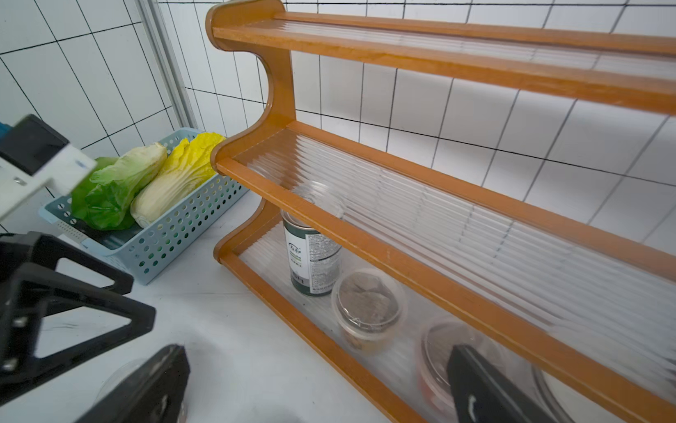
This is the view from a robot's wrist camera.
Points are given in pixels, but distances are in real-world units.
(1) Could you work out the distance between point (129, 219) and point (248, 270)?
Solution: About 24.6 cm
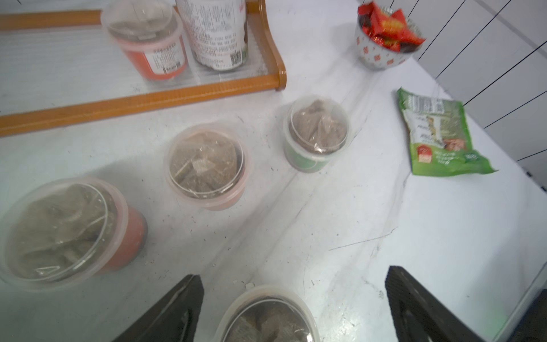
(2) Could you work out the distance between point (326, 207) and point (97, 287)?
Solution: About 23.8 cm
